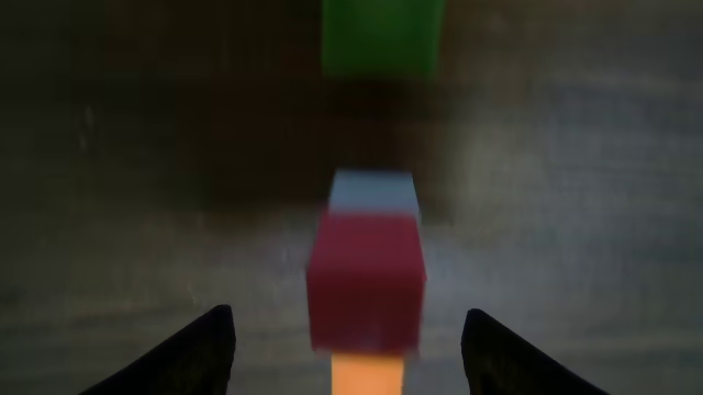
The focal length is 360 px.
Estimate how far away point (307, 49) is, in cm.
10.6
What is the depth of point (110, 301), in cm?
15.5
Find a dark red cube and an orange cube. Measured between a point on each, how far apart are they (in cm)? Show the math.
Dark red cube: at (365, 288), depth: about 7.5 cm
Orange cube: at (368, 376), depth: about 12.2 cm
Difference in the image plane: about 4.3 cm
Depth difference = 12.2 - 7.5 = 4.7 cm
Distance = sqrt(difference in the image plane^2 + depth difference^2) = sqrt(4.3^2 + 4.7^2) = 6.4 cm
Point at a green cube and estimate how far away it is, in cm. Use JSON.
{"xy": [381, 38], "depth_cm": 8.0}
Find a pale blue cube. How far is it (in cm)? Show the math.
Location: (374, 194)
Opposite edges: (331, 190), (416, 194)
Size in pixels = sqrt((416 - 331)^2 + (194 - 190)^2) = 85 px
Physical size: about 2.6 cm
Distance = focal length * physical size / size in pixels = 360 * 2.6 / 85 = 11.0 cm
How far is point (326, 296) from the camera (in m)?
0.077
